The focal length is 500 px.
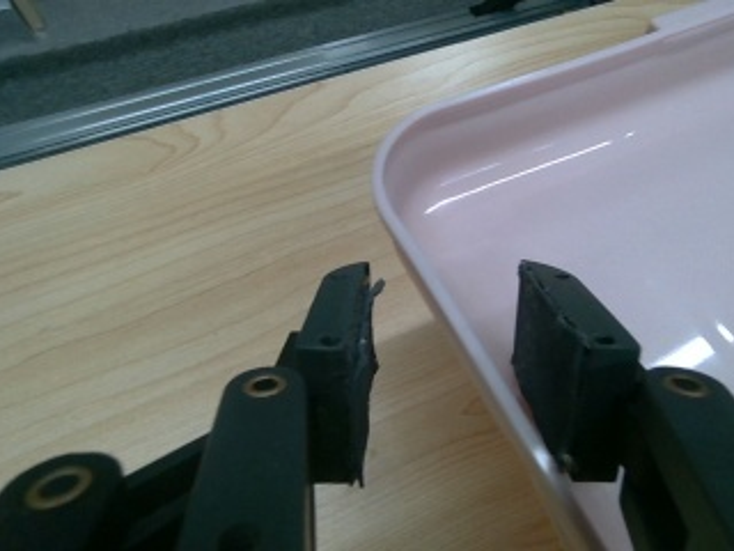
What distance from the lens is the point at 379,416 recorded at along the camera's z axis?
7.55 inches

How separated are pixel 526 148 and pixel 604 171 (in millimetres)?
28

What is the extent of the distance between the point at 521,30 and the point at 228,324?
0.247 meters

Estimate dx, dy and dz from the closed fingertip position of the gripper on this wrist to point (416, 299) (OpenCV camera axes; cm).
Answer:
(0.6, 0.3, 10.2)

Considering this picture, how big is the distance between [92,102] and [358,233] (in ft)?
3.437

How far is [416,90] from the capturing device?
0.274 m

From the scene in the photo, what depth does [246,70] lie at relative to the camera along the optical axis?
1.096 metres

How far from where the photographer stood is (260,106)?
0.265 meters

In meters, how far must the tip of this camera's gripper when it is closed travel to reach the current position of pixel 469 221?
0.046

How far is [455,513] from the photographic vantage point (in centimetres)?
17.6

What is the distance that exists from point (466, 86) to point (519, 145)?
0.443ft

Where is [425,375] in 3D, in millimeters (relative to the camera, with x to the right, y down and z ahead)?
(24, 40, 200)

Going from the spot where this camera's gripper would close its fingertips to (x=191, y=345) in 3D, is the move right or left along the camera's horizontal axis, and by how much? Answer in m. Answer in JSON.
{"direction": "left", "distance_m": 0.086}

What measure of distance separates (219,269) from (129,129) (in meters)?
0.941

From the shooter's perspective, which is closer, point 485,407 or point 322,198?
point 485,407

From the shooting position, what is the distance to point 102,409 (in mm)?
192

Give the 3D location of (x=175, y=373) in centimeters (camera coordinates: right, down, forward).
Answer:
(-7.5, 3.8, 19.9)

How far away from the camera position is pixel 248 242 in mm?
227

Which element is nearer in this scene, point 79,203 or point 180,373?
point 180,373

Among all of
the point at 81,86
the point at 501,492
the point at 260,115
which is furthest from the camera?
the point at 81,86

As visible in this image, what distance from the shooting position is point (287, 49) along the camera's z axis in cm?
113.0

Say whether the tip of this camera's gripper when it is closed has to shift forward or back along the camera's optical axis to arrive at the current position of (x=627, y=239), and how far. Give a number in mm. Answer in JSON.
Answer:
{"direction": "forward", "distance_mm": 37}

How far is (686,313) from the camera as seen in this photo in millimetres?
136

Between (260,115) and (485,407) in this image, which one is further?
(260,115)

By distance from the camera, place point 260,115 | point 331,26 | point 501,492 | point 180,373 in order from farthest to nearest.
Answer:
point 331,26 → point 260,115 → point 180,373 → point 501,492

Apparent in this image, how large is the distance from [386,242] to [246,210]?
6.7 centimetres

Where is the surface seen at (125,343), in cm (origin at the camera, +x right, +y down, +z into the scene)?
(-9.7, 2.7, 20.5)
